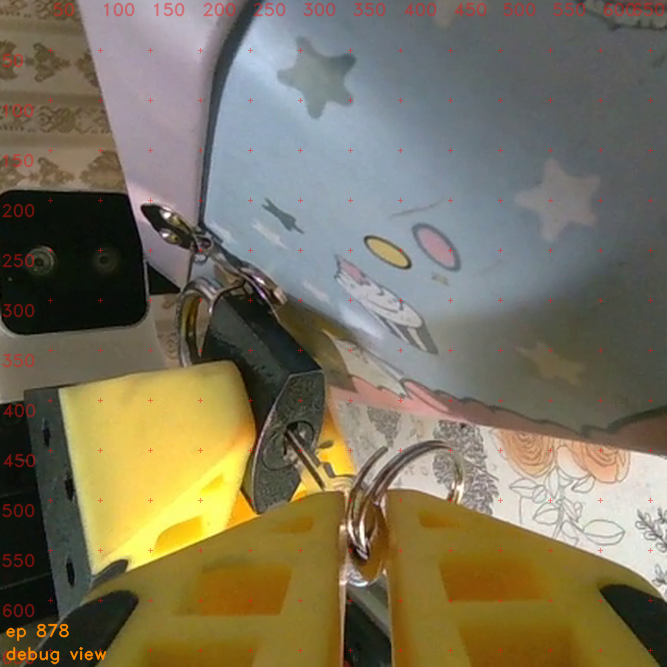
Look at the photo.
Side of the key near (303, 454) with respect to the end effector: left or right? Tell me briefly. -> Left, that's it.
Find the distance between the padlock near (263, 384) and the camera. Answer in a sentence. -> I'd say 107mm.
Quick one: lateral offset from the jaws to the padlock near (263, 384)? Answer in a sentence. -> I'd say 17mm to the left.
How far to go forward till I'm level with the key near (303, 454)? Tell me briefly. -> Something like 21mm.
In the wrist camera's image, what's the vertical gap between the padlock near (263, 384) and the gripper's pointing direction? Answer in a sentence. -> Move 11mm up.
